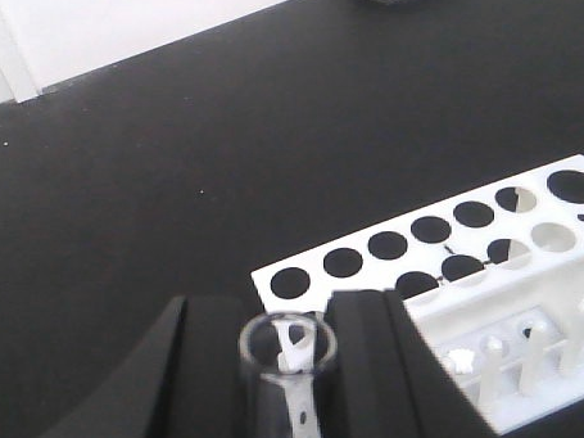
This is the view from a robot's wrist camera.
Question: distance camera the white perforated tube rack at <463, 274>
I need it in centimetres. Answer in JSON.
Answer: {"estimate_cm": 35.6}

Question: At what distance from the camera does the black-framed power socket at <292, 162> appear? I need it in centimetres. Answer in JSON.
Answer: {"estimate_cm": null}

